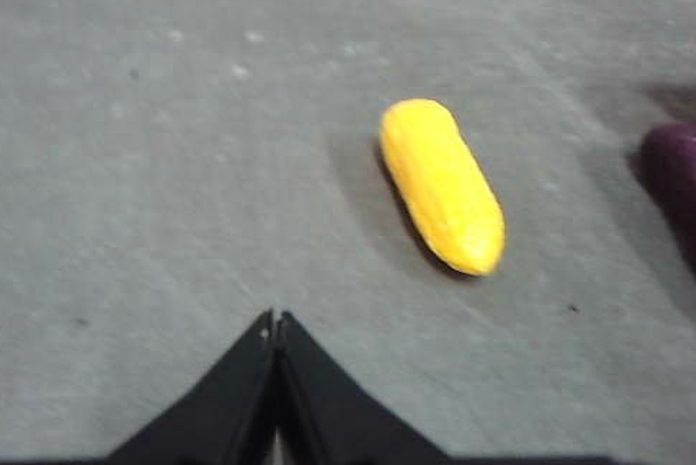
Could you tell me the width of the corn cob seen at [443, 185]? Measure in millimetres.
~43 mm
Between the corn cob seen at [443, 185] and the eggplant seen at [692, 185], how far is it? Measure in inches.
~5.6 in
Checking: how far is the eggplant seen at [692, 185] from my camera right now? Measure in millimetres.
~344 mm
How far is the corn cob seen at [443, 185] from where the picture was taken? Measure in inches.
~12.4 in
